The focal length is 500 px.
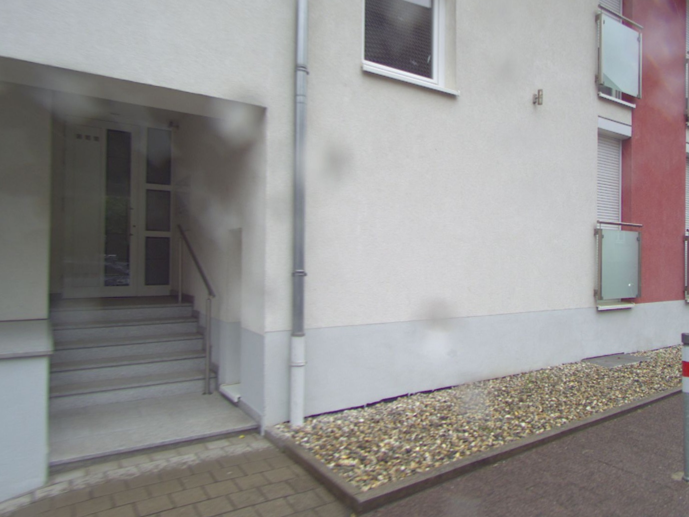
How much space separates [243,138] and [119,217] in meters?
3.25

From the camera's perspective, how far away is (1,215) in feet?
16.2

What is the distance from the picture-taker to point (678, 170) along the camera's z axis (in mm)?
7691

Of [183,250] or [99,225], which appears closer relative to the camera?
[183,250]

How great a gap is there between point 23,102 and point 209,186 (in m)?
1.85

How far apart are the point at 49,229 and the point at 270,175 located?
8.77ft

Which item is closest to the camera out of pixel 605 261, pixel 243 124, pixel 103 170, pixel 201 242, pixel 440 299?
pixel 243 124

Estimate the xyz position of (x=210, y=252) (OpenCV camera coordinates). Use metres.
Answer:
(-1.51, -0.06, 5.70)

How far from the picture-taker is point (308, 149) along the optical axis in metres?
4.41

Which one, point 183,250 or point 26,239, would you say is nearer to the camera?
point 26,239

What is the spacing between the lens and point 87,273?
22.6ft

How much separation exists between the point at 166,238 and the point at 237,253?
290cm

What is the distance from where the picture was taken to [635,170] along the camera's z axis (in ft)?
23.2

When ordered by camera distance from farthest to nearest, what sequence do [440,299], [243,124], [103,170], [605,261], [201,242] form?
1. [103,170]
2. [605,261]
3. [201,242]
4. [440,299]
5. [243,124]

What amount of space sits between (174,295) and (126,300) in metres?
0.66

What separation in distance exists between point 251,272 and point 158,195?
3.56 meters

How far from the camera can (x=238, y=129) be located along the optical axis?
15.9ft

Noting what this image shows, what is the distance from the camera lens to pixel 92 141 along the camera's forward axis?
6917 millimetres

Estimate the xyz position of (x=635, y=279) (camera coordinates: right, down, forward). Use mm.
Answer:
(4243, 298, 6976)

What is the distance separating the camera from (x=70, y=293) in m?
6.79

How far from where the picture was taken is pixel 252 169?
4.51 m

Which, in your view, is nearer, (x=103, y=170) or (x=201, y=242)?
(x=201, y=242)

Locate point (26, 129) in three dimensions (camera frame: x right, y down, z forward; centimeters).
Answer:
(-307, -121, 502)
